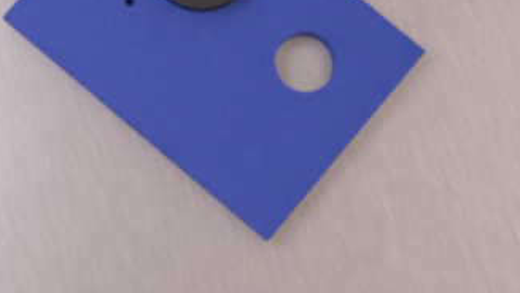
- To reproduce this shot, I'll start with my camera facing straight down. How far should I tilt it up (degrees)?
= 8
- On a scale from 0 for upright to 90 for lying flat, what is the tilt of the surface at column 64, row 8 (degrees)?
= 90
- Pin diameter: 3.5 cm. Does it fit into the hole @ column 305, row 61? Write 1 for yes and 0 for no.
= 0
